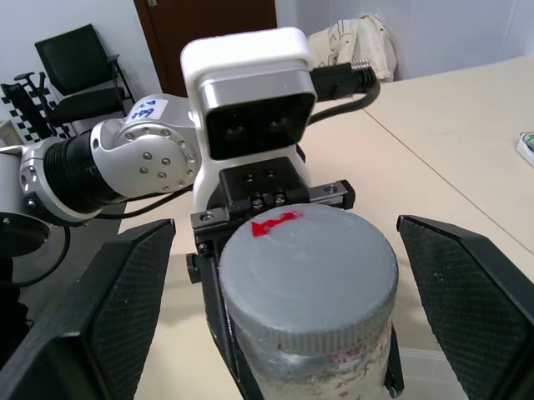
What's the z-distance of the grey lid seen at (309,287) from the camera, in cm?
7.5

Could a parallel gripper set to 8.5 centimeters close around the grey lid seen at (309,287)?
yep

